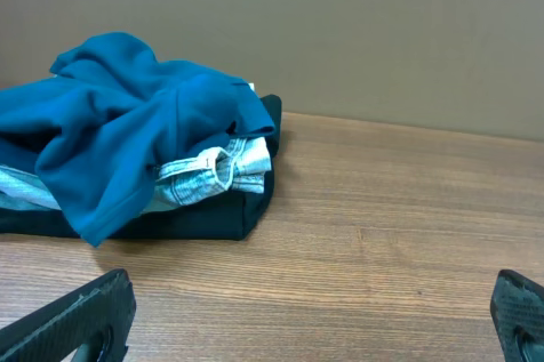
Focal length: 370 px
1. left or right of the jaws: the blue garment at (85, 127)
left
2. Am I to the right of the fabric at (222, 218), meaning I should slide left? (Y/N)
Y
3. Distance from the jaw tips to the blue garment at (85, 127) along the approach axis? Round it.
8 inches
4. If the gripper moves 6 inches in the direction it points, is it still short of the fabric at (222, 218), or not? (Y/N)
Y
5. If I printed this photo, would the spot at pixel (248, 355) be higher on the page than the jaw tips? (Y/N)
N
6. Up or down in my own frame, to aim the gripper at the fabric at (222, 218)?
down
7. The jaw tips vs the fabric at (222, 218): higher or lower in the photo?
lower
